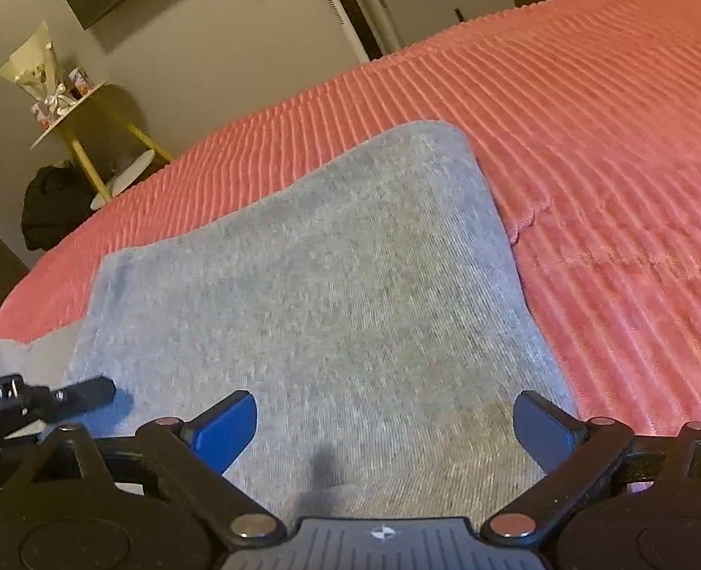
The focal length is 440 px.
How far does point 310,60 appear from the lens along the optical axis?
5.596ft

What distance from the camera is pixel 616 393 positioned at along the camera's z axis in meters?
0.15

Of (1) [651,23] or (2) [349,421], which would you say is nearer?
(2) [349,421]

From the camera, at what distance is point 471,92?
37.4 cm

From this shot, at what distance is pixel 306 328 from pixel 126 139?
79.20 inches

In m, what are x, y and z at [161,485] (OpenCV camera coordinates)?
(-0.037, 0.038, 0.074)

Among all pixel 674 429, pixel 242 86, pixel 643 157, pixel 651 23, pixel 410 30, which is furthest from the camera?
pixel 242 86

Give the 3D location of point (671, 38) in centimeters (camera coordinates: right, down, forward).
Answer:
(31.9, -25.8, 30.8)

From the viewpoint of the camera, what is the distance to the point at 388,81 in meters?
0.47

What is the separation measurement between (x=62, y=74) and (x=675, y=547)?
2.06 metres

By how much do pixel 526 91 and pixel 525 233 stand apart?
0.19m

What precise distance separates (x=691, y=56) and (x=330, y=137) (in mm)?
372

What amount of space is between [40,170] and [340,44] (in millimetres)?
1533

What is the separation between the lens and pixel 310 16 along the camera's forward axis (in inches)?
62.13

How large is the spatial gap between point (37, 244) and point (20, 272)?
861 millimetres

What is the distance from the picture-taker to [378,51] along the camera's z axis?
1.46 meters

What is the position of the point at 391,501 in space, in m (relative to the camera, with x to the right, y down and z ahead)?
(0.013, 0.073, 0.136)

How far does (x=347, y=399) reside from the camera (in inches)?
6.76

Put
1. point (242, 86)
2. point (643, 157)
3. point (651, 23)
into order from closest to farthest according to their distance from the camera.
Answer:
point (643, 157) < point (651, 23) < point (242, 86)

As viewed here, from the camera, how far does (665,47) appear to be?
30.0cm

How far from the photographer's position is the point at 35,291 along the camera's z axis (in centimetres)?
62.9

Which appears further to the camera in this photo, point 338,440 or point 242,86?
point 242,86

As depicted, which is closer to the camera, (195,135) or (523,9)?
(523,9)
